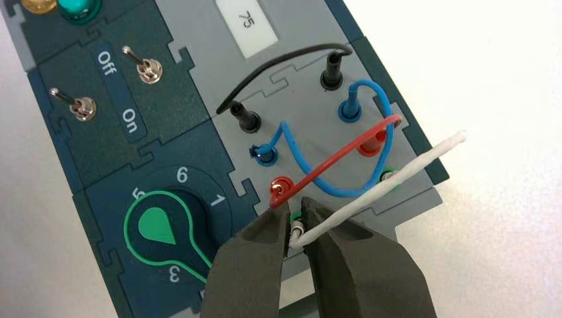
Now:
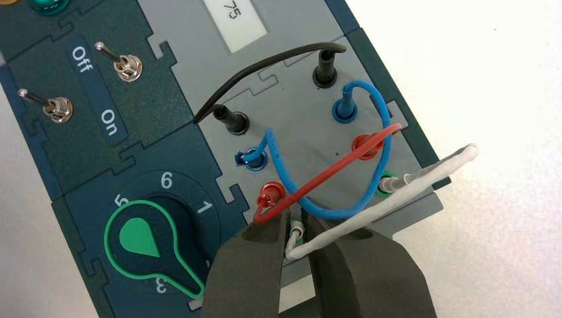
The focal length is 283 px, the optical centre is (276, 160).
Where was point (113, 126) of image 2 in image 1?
[133, 124]
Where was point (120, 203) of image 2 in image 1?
[138, 195]
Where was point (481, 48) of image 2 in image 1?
[477, 58]
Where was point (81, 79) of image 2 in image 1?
[105, 81]
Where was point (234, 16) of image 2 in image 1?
[248, 25]
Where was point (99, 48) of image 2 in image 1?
[125, 51]
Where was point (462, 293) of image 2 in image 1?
[464, 293]
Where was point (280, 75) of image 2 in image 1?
[290, 78]
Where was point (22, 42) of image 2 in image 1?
[53, 48]
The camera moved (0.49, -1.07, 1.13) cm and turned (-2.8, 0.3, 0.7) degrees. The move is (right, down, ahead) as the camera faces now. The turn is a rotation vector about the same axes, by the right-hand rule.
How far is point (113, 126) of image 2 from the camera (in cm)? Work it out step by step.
Match in image 1: (133, 124)
Lens distortion: small
With the camera's turn undone = (133, 124) rotated by (2.8, -0.3, -0.7) degrees = (130, 112)
Shift in x = 130 − 113 = 17 px
Pixels from centre = 130 − 276 = -146 px
Depth = (focal length × move right − pixels from centre × move ahead) ÷ shift = (283 × 0.49 − (-146) × 1.13) ÷ 17 = (138.67 − (-164.98)) ÷ 17 = 303.65 ÷ 17 = 17.9 cm
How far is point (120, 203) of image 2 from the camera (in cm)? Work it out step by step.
Match in image 1: (138, 195)
Lens distortion: small
With the camera's turn undone = (138, 195) rotated by (2.8, -0.3, -0.7) degrees = (137, 183)
Shift in y = 183 − 203 = -20 px
Pixels from centre = 183 − 160 = 23 px
Depth = (focal length × move down − pixels from centre × move ahead) ÷ shift = (283 × (-1.07) − 23 × 1.13) ÷ (-20) = (-302.81 − 25.99) ÷ (-20) = -328.8 ÷ (-20) = 16.4 cm
